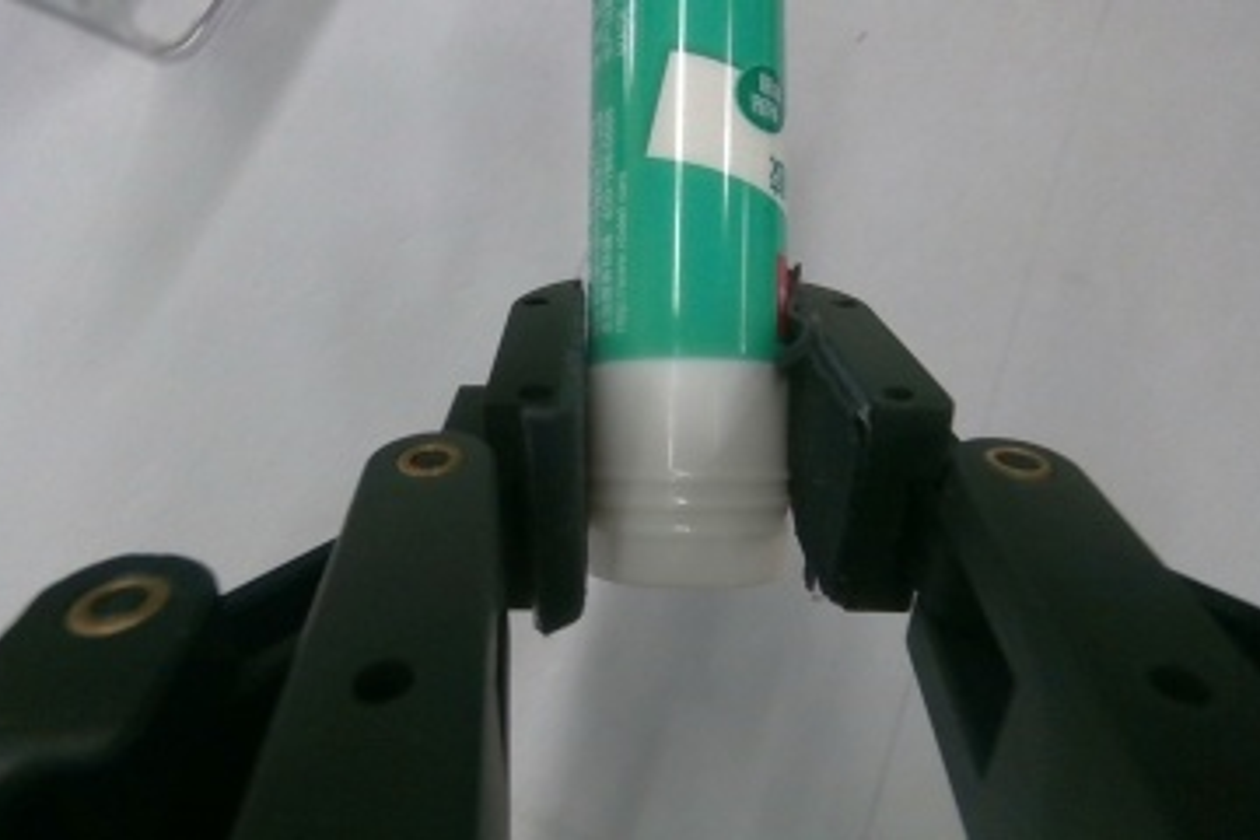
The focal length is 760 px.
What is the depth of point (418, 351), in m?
0.161
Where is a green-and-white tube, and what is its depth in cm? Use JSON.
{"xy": [687, 54], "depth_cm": 8.1}
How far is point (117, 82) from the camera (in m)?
0.176
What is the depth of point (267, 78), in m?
0.176
